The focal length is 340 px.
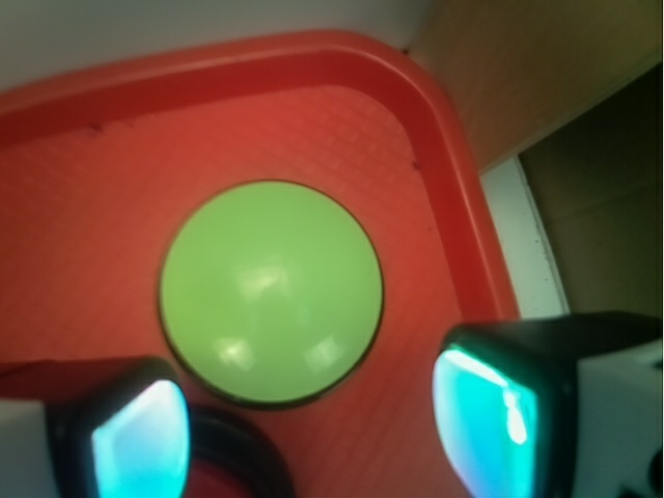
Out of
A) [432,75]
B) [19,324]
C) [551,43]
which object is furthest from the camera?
[432,75]

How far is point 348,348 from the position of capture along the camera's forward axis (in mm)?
110

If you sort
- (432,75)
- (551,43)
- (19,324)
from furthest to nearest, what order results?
(432,75) → (19,324) → (551,43)

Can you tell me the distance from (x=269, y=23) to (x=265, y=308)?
4.78 inches

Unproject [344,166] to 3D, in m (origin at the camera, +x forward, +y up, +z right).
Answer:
(0.158, 0.040, 0.014)

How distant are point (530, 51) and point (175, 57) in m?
0.137

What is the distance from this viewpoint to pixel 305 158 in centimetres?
15.7

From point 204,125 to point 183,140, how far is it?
1.2 centimetres

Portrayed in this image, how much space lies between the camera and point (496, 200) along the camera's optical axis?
0.170 m

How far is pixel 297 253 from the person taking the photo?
0.111m

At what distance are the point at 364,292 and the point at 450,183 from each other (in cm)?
7.2

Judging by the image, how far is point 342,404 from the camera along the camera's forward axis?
0.457ft

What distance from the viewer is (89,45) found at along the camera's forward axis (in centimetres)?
12.8

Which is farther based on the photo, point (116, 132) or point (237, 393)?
point (116, 132)

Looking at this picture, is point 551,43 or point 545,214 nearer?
point 551,43

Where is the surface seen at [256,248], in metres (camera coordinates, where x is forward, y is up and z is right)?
(0.110, 0.002, -0.019)

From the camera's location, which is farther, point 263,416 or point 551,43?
point 263,416

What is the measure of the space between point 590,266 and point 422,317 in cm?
8.3

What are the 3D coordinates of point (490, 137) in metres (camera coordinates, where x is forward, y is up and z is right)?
(0.136, 0.047, 0.071)

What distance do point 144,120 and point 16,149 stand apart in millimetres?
60

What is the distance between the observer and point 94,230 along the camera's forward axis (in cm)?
14.0

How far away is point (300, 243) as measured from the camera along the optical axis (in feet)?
0.366

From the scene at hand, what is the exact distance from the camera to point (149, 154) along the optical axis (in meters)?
0.149
